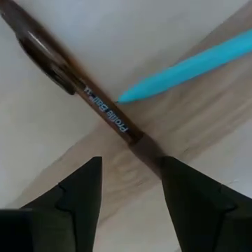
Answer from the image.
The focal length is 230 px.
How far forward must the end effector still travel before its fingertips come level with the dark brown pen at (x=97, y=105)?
0.013 meters
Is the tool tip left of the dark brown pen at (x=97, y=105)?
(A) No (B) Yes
A
